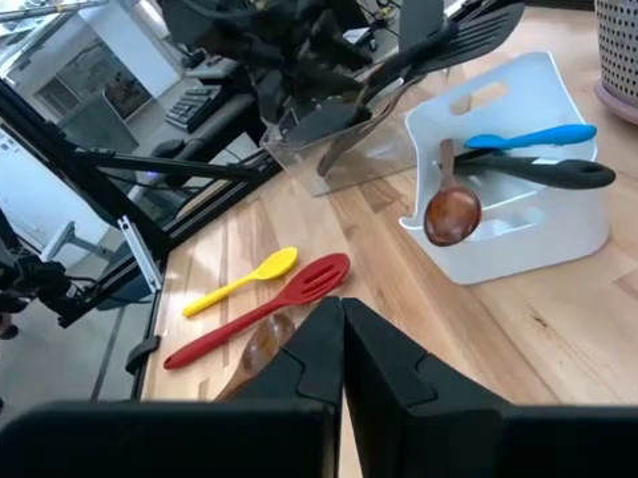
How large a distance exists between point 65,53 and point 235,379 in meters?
5.90

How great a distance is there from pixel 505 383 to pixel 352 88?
1.173 ft

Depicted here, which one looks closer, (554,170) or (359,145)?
(554,170)

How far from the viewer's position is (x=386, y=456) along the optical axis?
6.8cm

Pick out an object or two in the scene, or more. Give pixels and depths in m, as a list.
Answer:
- wooden spoon [451, 213]: 0.301 m
- blue spoon [533, 137]: 0.335 m

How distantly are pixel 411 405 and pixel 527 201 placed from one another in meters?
0.27

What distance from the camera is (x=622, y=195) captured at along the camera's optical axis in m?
0.34

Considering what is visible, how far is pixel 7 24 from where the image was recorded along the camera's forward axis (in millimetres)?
4667

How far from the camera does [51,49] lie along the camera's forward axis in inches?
193.47

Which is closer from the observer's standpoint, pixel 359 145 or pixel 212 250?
pixel 359 145

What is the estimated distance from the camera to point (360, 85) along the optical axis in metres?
0.50

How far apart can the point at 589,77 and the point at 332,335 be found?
51.1 cm

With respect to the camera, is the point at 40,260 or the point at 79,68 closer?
the point at 40,260

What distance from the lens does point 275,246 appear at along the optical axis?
60.0 cm

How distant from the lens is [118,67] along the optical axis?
5265mm

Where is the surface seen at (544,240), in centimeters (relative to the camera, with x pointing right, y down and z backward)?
(16.1, 0.1, -31.5)

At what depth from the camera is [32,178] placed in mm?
4060

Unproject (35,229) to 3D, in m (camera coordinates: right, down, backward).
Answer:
(-2.806, -0.098, -4.131)
